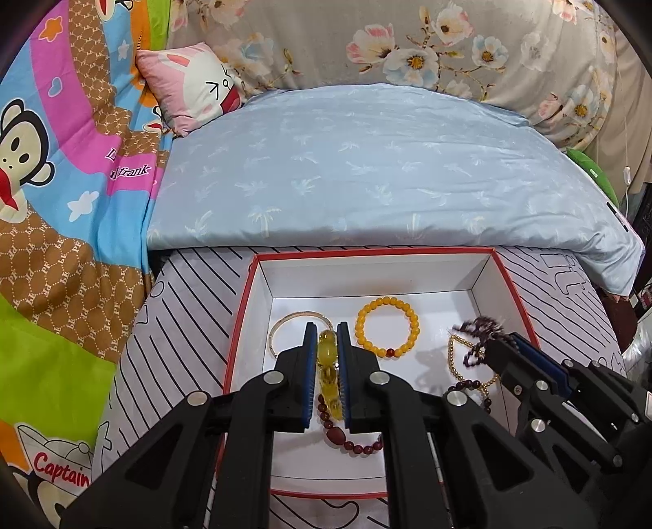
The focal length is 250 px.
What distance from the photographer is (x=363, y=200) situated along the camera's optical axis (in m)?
0.311

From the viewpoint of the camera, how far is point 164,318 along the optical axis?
24.1 cm

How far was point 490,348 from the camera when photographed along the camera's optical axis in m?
0.117

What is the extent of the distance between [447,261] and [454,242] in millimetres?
80

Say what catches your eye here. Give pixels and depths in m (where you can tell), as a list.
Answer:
- orange bead bracelet (387, 327)
- pink bunny cushion (191, 89): 0.534 m
- pale blue pillow (366, 171): 0.362 m
- yellow bead strand (327, 350)
- gold bangle (285, 325)
- cartoon monkey blanket (61, 183)

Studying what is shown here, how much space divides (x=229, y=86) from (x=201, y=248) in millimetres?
733

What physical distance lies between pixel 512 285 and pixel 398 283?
0.113 m

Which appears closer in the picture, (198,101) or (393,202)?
(393,202)

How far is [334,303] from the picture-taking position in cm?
25.0

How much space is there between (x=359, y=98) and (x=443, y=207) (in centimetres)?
63.8

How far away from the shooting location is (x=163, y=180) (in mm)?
393

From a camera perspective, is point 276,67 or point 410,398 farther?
point 276,67

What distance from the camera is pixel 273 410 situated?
6.8 cm

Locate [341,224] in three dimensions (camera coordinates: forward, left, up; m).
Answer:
(0.280, -0.017, 0.045)

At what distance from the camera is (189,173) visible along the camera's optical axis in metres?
0.396

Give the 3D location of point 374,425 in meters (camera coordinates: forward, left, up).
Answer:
(0.065, -0.015, -0.050)

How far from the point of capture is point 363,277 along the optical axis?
0.234 metres

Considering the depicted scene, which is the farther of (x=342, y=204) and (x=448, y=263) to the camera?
(x=342, y=204)
